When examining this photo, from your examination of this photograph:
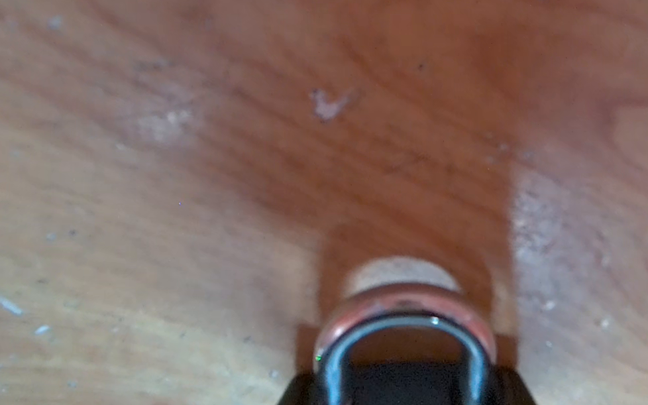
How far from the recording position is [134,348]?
10.3cm

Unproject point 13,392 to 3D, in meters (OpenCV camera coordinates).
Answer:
(-0.066, 0.038, 0.117)

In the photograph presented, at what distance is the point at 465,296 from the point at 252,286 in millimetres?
39

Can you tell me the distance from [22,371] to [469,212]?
0.10m

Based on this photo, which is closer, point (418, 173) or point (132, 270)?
point (418, 173)

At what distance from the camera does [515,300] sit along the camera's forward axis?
0.265 feet

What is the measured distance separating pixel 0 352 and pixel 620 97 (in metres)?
0.12

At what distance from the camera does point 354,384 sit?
9.1 cm

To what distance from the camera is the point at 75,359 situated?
107 millimetres

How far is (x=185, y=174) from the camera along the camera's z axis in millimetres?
74

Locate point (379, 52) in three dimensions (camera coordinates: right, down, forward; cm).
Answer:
(0.8, -1.9, 5.7)

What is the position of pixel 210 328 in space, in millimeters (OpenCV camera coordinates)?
(-21, 22, 96)

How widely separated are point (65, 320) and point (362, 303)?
0.06m

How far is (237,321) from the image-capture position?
0.09 m

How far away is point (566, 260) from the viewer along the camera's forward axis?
0.240ft

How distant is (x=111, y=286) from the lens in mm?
92

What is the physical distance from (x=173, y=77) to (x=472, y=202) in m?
0.05

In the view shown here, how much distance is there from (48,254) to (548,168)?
8.6cm

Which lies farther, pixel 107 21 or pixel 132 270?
pixel 132 270

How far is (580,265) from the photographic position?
2.89 inches
